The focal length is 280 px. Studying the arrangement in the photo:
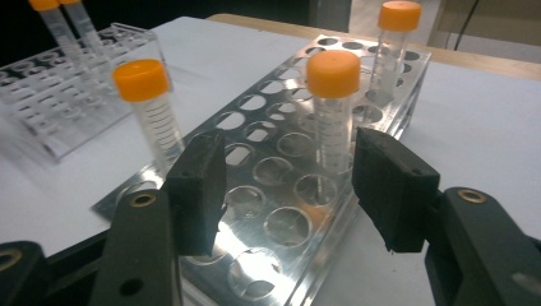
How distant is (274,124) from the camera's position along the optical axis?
169 mm

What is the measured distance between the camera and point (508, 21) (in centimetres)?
113.8

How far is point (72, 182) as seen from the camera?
0.807 ft

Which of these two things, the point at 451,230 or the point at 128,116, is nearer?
the point at 451,230

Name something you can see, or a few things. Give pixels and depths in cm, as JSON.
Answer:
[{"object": "orange-capped graduated tube", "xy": [332, 106], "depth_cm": 11.3}]

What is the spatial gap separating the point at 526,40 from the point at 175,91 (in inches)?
57.59

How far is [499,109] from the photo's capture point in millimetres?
287

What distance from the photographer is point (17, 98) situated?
0.752 ft

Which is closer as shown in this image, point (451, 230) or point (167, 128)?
point (451, 230)

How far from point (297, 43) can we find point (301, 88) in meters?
0.274

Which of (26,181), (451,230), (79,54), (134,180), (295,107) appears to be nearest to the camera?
(451,230)

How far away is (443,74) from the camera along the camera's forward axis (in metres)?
0.341

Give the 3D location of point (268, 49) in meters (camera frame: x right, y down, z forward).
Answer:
(-0.003, -0.162, 0.433)

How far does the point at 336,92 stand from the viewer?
106 millimetres

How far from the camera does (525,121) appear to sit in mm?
270

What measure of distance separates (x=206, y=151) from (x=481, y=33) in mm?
1568

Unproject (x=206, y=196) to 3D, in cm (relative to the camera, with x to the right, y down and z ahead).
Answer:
(-1.8, 1.2, 7.8)

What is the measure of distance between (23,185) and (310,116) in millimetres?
264
